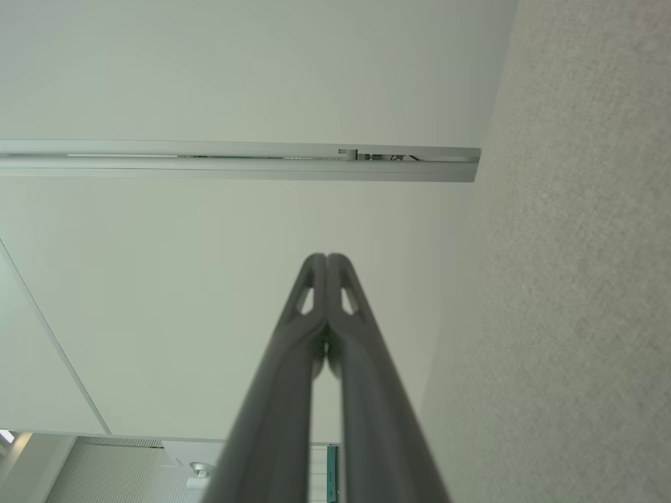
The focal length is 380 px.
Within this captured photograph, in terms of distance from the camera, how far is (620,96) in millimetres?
180

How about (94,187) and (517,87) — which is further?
(94,187)

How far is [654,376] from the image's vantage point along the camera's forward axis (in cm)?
16.1

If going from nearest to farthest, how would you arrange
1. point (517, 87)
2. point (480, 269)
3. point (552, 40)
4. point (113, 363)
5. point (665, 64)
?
point (665, 64)
point (552, 40)
point (517, 87)
point (480, 269)
point (113, 363)

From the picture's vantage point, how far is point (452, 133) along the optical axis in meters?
0.675

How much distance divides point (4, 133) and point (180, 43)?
0.420 meters

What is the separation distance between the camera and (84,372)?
1108 mm

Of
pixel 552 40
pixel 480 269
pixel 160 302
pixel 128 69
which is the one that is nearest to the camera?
pixel 552 40

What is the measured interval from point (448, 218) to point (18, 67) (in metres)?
0.836

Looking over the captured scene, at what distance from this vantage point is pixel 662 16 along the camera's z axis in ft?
0.505

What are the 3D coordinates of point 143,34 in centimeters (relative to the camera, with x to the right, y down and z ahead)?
(-31.2, -35.4, 59.4)

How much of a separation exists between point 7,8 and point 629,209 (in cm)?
87.1

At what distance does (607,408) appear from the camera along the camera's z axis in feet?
0.618

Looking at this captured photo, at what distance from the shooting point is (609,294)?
0.187 m

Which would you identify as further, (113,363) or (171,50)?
(113,363)

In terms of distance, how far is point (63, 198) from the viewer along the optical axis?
773 mm

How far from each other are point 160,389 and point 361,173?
915 millimetres

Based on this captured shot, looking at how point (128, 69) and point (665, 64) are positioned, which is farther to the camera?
point (128, 69)

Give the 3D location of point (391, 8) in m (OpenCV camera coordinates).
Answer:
(0.084, -0.369, 0.562)

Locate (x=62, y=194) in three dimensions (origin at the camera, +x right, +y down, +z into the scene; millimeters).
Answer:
(-570, -120, 766)

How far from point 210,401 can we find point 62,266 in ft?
1.906

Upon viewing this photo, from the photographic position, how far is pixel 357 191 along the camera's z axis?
0.736 metres

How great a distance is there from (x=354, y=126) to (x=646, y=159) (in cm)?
54.9
